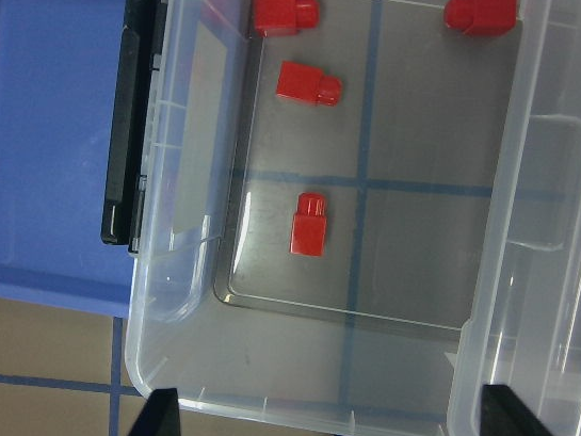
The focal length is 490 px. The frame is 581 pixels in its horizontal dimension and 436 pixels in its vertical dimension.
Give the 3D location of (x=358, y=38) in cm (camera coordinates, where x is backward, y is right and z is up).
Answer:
(-47.4, 6.6, 17.2)

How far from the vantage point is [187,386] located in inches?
14.02

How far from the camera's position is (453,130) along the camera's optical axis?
1.579ft

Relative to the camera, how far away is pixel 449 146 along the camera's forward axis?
1.586 feet

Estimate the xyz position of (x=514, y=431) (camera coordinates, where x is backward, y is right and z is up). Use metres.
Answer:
(-0.123, 0.056, -0.053)

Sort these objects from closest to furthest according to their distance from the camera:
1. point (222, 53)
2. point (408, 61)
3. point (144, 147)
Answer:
point (144, 147)
point (222, 53)
point (408, 61)

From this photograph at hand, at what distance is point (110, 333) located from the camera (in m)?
0.515

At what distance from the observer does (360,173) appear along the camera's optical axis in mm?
490

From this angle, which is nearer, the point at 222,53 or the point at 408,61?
the point at 222,53

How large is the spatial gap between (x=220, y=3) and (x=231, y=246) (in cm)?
23.2

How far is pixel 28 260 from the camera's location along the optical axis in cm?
50.8

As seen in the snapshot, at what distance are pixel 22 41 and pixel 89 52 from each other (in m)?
0.067

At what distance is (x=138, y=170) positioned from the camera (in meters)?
0.356

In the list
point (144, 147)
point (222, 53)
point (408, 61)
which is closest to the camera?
point (144, 147)

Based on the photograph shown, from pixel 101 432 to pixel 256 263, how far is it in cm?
24.9

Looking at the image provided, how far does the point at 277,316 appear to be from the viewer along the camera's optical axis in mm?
509

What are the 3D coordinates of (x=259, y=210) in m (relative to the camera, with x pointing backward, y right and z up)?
(-0.499, -0.031, 0.008)

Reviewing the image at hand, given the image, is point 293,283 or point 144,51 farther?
point 293,283

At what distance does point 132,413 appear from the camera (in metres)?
0.524

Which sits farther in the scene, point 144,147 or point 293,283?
point 293,283

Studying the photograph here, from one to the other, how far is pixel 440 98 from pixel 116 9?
0.326 metres

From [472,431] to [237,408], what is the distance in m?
0.155

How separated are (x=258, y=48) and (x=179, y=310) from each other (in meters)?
0.259
